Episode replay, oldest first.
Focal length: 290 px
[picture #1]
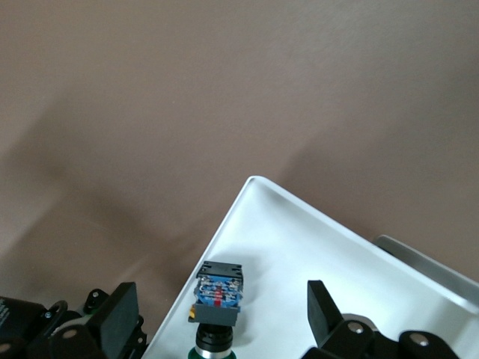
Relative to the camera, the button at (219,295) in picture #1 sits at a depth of 23.8cm.
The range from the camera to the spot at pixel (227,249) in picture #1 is 27.9cm.
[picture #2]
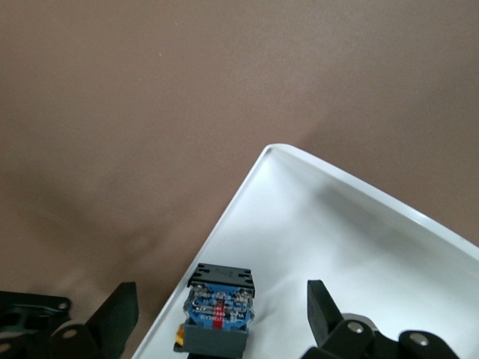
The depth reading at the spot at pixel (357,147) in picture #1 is 31.5cm.
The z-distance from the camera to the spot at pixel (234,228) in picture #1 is 28.0cm.
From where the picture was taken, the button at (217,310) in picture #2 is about 17.6cm away.
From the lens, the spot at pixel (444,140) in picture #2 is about 25.0cm away.
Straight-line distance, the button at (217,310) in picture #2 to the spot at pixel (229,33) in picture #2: 21.5cm.
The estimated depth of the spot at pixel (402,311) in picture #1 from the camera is 24.6cm.
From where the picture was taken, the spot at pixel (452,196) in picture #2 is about 25.3cm away.
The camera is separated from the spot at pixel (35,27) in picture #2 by 24.3cm.
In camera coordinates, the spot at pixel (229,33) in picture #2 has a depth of 24.4cm.
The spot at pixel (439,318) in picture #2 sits 23.8cm from the camera.
